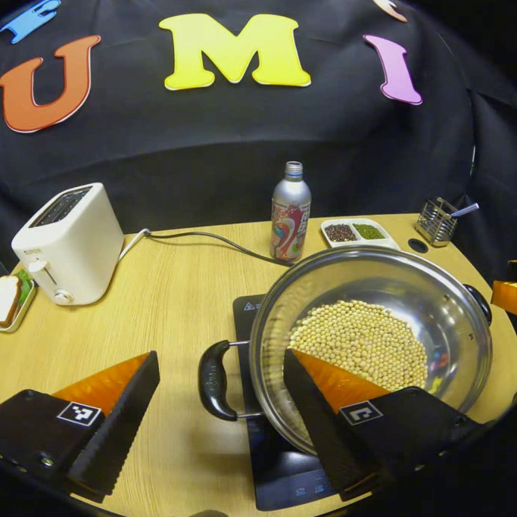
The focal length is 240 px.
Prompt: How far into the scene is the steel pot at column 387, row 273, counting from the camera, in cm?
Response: 24 centimetres or so.

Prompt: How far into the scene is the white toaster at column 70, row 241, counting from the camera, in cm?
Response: 29 centimetres or so.

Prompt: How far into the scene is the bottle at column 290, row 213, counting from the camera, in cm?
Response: 35 centimetres or so.

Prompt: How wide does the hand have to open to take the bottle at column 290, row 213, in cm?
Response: Around 6 centimetres, I'd say.

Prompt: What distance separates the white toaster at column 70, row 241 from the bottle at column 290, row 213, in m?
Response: About 0.32 metres, straight-line.

